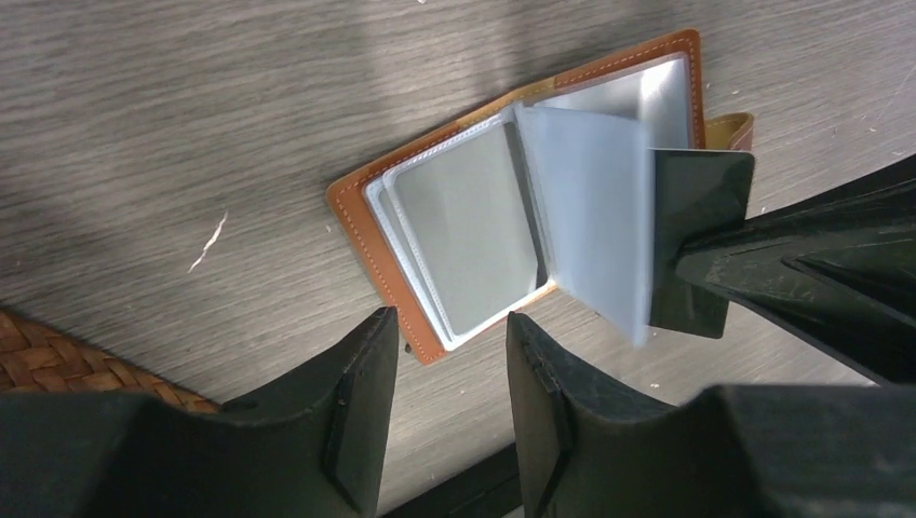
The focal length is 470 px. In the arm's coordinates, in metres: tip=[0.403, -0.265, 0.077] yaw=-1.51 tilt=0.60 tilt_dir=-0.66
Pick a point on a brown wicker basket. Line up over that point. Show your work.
Brown wicker basket: pixel (49, 364)
Spot straight below the gripper: (394, 253)
Gap right in the image ≈ -0.117 m
Gap up in the image ≈ -0.010 m
Image right, in the arm's axes = (cos(yaw), sin(yaw)) = (cos(-1.51), sin(-1.51)) = (0.061, -0.998)
Image up, in the arm's axes = (-sin(yaw), cos(yaw)) = (0.998, 0.061)
Move = gap right × image right + gap up × image up = -0.117 × (0.061, -0.998) + (-0.010) × (0.998, 0.061) = (-0.017, 0.116) m
Goal = tip + move = (0.403, -0.265) + (-0.017, 0.116) = (0.386, -0.149) m
Distance to move = √((-0.017)² + 0.116²) = 0.117 m
Lined up before moving (within 0.02 m)? 0.117 ≥ 0.02, so no
